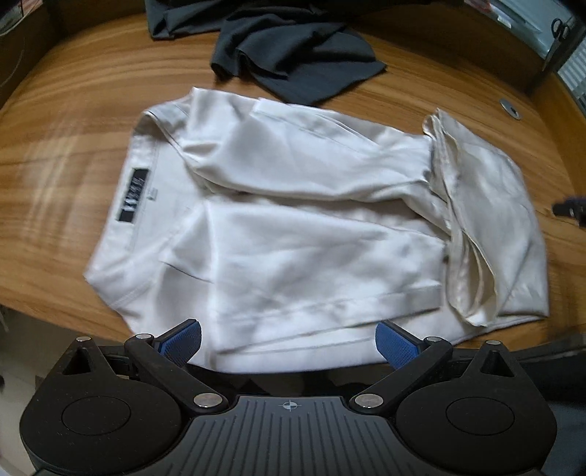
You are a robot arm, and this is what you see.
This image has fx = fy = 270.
Need depth of the surface at (287, 165) from the camera. Answer in inches. Leave out the unit.
Answer: 8.7
In this picture, how far from the camera is the surface at (298, 185)? Answer in inches. Leave out the unit.
Answer: 8.5
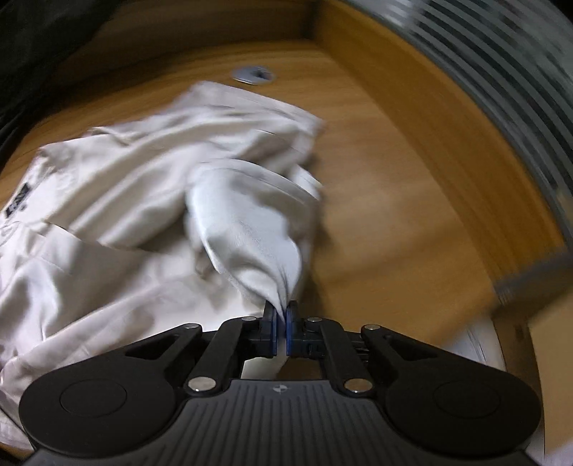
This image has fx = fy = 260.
Need depth of the surface at (275, 93) from the camera. Answer in inches. Leave out the unit.
Answer: 13.1
In this picture, how far from the camera is the surface at (212, 80)? Answer in inches. Leave out the unit.
Answer: 13.3
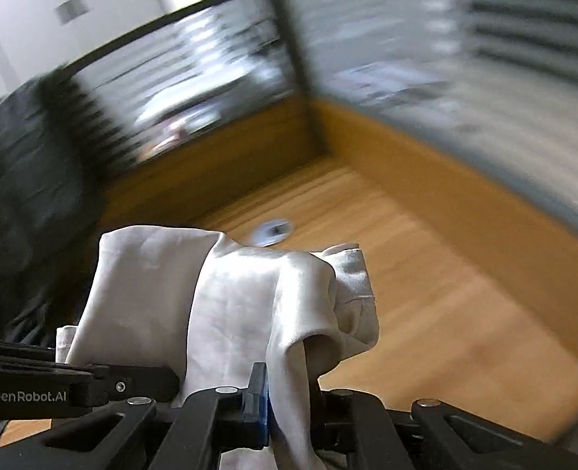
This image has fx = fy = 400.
Need depth of the surface at (371, 428) from the camera. Answer in inches. Leave out the unit.
Answer: 3.0
In this picture, how far from the camera is the surface at (394, 334)? Answer in inches. Leave out the unit.
Answer: 16.5
